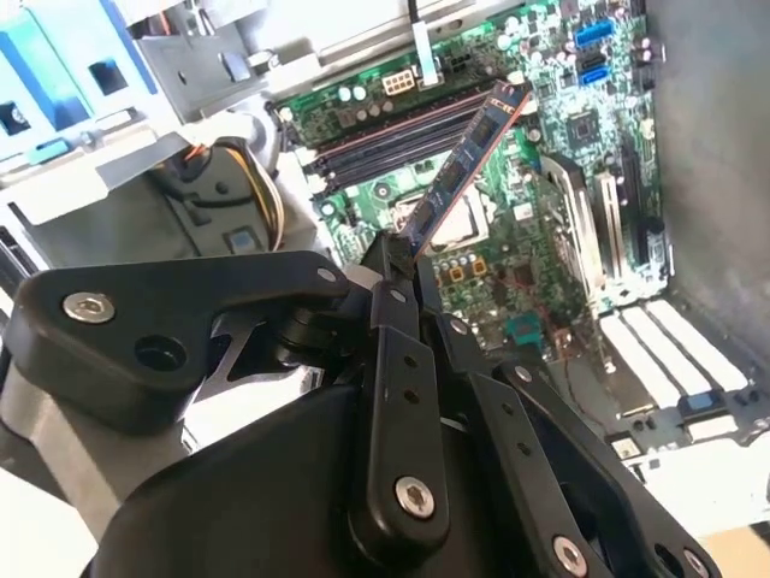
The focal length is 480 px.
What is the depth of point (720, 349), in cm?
33.3
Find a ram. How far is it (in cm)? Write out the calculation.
Position in the image: (463, 163)
Opposite edges: (410, 240), (518, 84)
Size in pixels = √((518 - 410)² + (240 - 84)²) = 190 px
Actual size ≈ 5.8 cm
Depth = focal length · actual size / size in pixels = 480 · 5.8 / 190 = 14.7 cm
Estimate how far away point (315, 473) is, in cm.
6.8
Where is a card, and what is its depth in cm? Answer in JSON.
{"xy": [578, 230], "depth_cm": 29.2}
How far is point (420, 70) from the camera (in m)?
0.304
